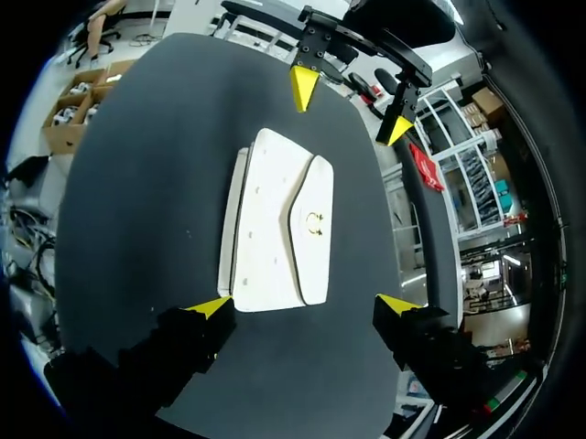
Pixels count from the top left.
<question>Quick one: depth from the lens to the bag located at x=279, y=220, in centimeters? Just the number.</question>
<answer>20.1</answer>
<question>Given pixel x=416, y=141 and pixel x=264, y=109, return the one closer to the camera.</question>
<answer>pixel x=264, y=109</answer>
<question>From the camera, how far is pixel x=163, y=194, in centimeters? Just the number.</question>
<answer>18.8</answer>
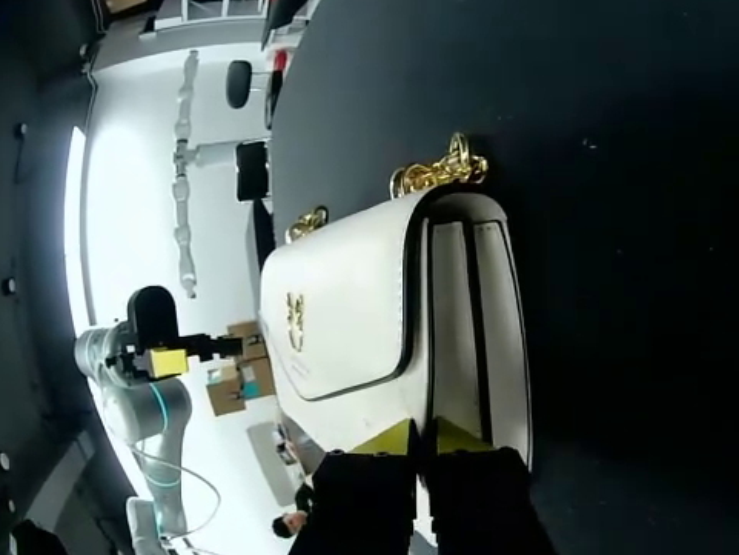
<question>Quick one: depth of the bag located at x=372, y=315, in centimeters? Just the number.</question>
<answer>11.0</answer>
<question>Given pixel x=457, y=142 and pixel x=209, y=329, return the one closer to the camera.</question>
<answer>pixel x=457, y=142</answer>
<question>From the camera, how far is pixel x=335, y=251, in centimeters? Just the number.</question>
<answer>13.1</answer>
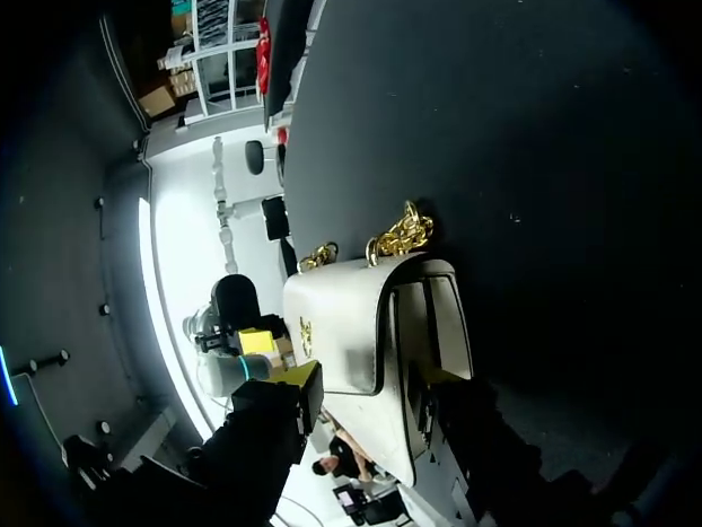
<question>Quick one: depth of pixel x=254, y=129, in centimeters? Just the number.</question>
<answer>289.7</answer>
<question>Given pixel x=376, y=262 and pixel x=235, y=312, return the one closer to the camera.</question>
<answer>pixel x=376, y=262</answer>
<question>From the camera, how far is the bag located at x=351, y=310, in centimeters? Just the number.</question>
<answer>11.0</answer>
